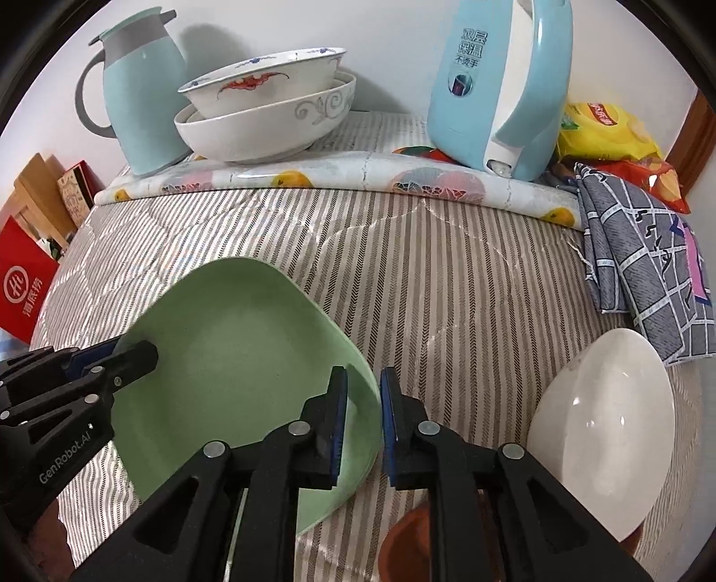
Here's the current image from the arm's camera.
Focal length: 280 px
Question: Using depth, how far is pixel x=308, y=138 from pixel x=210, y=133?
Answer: As the crow flies, pixel x=308, y=138 to pixel x=210, y=133 is 88 millimeters.

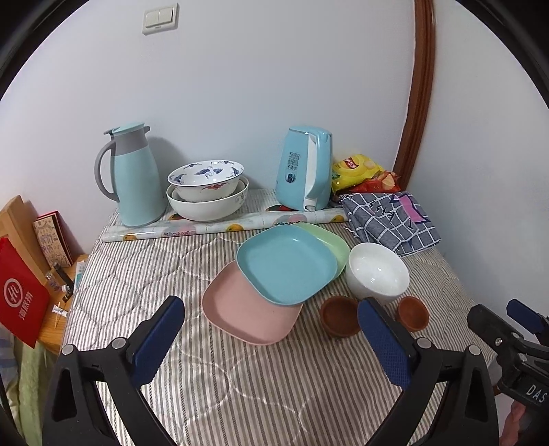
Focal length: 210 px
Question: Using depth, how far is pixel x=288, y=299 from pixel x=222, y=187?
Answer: As the crow flies, pixel x=288, y=299 to pixel x=222, y=187 is 256 millimeters.

